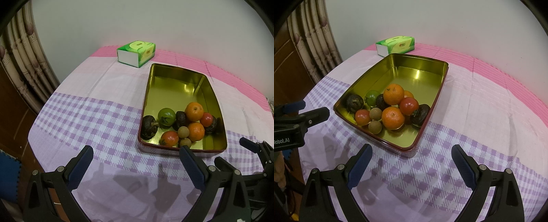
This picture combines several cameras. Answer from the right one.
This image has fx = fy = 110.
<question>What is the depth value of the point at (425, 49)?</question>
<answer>Roughly 40.4 cm.</answer>
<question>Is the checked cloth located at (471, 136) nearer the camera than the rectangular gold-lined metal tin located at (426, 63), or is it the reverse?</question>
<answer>The checked cloth.</answer>
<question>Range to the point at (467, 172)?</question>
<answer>Roughly 6.9 cm.</answer>
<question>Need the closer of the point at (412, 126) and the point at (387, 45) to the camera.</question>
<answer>The point at (412, 126).</answer>
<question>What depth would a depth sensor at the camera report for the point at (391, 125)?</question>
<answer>Roughly 17.0 cm.</answer>
